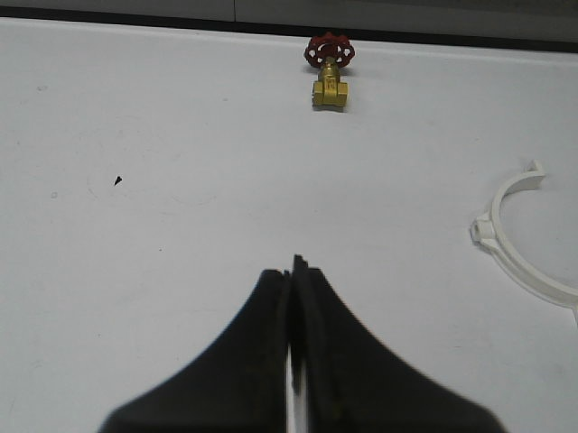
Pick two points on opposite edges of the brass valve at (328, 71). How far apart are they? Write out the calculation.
True size: about 7.5 cm
Edges: (326, 104), (331, 33)
Size in pixels = sqrt((331 - 326)^2 + (104 - 33)^2) = 71 px
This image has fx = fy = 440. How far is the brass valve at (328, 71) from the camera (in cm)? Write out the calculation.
Depth = focal length * true size / size in pixels = 440 * 7.5 / 71 = 46.5 cm
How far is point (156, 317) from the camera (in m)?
0.319
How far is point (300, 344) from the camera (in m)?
0.101
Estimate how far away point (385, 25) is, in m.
0.544
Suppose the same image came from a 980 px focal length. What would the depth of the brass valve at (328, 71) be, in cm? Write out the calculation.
Depth = focal length * true size / size in pixels = 980 * 7.5 / 71 = 103.5 cm
